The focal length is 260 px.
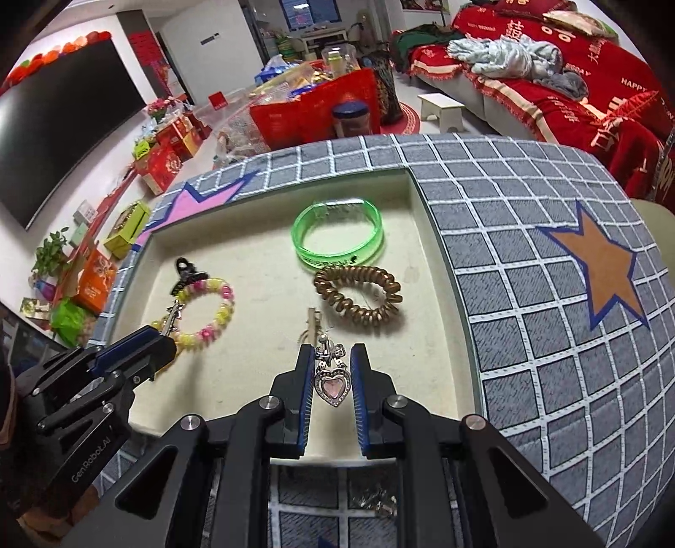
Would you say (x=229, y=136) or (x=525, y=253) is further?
(x=229, y=136)

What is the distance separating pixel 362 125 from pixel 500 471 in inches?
26.21

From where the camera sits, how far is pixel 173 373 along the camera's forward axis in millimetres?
179

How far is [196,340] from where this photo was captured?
188mm

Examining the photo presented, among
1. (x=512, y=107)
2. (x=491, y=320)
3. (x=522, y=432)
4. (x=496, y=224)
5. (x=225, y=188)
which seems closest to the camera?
(x=522, y=432)

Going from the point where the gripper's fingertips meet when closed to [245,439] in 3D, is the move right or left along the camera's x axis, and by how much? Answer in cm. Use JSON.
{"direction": "left", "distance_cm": 2.4}

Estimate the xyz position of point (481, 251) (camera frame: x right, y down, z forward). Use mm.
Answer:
(120, -29, 179)

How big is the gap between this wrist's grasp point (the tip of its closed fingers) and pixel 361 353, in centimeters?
2.5

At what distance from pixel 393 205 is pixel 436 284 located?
0.088m

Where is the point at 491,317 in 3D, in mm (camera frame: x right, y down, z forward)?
(109, 20, 151)

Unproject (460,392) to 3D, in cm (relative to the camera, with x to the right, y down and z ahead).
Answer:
(7.3, 5.8, 12.4)

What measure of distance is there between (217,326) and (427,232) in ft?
0.567

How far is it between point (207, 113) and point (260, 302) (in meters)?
0.784

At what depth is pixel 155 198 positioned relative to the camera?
167.7 cm

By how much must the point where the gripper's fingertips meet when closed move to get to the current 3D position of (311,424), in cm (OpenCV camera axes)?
(-1.2, 4.5, 1.2)

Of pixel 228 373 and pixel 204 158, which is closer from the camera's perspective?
pixel 228 373

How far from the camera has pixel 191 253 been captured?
0.829 ft

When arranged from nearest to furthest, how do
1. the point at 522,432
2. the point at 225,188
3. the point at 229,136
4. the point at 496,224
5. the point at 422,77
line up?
the point at 522,432, the point at 496,224, the point at 225,188, the point at 229,136, the point at 422,77

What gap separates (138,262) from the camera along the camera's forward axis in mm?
229

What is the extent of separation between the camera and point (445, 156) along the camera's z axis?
0.253 m

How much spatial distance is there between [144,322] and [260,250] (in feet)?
0.489

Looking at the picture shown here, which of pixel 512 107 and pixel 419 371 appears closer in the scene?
pixel 419 371

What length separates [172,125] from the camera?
5.429 ft

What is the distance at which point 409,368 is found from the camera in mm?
147

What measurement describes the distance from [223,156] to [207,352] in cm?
69.3

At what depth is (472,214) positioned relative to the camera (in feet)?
0.655

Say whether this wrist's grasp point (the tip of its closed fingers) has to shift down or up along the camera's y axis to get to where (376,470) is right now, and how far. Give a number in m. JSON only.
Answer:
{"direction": "down", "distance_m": 0.067}
